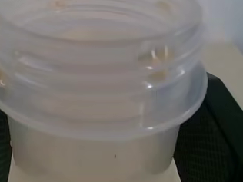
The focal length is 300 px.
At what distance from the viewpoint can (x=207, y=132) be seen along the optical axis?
0.072 m

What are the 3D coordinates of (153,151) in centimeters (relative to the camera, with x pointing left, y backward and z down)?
(-0.7, -7.2, 1.3)

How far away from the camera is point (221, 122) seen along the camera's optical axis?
7.0 cm

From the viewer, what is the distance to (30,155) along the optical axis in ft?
0.235

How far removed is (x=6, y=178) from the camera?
0.072 m

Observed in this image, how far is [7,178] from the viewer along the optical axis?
7.3 cm

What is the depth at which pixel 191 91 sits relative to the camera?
72 millimetres

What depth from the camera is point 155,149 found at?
2.81 inches

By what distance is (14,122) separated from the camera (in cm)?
6.7

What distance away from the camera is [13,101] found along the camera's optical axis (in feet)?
0.211
